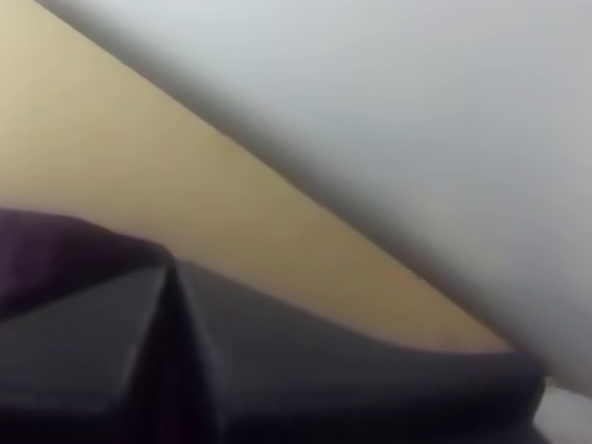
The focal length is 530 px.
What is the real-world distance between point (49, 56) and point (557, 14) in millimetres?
546

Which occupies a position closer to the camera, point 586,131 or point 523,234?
point 586,131

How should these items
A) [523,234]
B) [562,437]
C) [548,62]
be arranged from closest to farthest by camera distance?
[562,437], [548,62], [523,234]

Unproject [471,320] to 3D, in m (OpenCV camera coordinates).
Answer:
(0.181, 0.103, 0.514)

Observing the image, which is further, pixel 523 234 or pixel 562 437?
pixel 523 234

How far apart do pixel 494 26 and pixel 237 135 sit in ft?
1.262

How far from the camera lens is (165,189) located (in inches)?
19.43

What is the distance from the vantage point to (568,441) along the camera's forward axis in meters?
0.283

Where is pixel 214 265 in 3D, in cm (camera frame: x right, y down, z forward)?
(-7.1, 3.8, 46.4)

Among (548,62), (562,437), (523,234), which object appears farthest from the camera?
(523,234)

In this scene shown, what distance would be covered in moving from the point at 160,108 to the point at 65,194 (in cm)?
15.5

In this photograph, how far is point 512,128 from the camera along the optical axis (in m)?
0.490

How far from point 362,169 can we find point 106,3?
1.455ft

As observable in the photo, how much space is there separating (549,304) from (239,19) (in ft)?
1.663

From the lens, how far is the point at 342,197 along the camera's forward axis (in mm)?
671

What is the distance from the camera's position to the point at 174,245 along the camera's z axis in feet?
1.520

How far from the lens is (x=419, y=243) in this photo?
646 millimetres

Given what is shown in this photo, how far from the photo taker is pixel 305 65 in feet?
1.910

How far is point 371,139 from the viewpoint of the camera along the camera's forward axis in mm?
595

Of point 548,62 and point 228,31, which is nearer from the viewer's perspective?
point 548,62

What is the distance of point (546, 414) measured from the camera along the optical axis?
326 mm

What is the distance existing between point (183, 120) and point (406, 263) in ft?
1.096

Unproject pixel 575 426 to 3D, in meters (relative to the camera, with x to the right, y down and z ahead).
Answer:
(0.191, 0.139, 0.297)
